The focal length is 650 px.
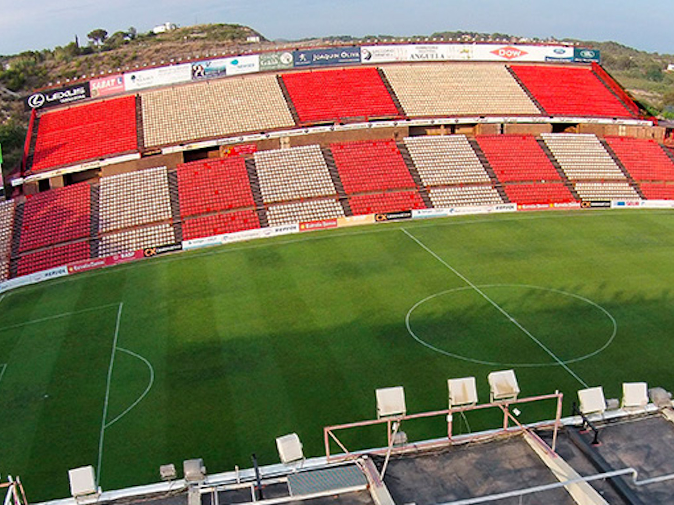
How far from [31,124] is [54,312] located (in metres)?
29.8

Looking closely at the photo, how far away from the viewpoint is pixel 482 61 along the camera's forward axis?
7349cm

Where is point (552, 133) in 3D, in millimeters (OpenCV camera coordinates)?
(22205, -12333, 65604)

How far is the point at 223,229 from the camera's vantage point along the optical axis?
5091cm

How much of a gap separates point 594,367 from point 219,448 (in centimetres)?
1700

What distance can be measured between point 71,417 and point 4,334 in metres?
11.9

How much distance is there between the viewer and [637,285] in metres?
38.3

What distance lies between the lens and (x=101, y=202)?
53.6 meters

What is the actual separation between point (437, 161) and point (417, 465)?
47.4 m

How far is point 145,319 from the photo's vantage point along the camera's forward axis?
37.4 meters

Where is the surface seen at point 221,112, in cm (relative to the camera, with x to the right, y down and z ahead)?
(-1107, -1346, 6322)

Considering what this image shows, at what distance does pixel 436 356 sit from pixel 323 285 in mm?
11315

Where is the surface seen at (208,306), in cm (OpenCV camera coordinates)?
(-748, 318, 3843)

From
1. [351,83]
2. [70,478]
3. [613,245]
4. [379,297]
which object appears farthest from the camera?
[351,83]

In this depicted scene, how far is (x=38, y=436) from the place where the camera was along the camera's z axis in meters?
27.2

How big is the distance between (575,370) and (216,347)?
17535mm

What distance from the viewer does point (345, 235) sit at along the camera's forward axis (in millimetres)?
49786

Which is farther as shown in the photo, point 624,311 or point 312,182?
point 312,182

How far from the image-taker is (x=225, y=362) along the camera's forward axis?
31.7m

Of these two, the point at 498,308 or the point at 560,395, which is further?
the point at 498,308

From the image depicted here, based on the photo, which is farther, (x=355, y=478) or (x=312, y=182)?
(x=312, y=182)

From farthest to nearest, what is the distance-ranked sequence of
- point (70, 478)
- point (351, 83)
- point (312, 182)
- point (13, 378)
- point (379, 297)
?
1. point (351, 83)
2. point (312, 182)
3. point (379, 297)
4. point (13, 378)
5. point (70, 478)

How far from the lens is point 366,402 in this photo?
27414 mm
